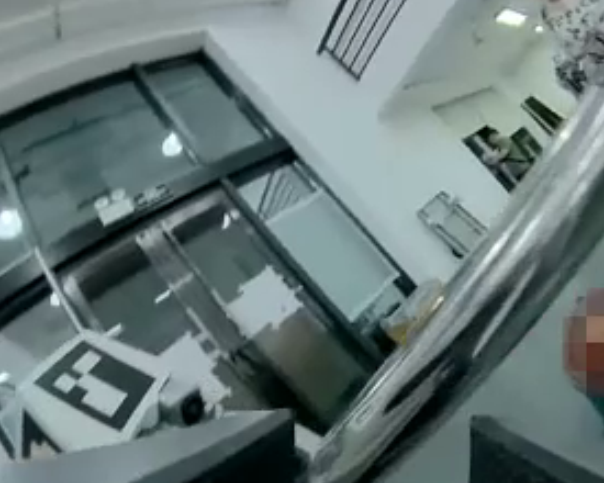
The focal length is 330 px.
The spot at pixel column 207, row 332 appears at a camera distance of 2.58 m.
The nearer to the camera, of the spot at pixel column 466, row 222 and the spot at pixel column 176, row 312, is the spot at pixel column 176, row 312.
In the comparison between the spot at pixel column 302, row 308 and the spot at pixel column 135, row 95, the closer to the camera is the spot at pixel column 302, row 308.
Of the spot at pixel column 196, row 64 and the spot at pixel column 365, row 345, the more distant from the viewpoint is the spot at pixel column 196, row 64.
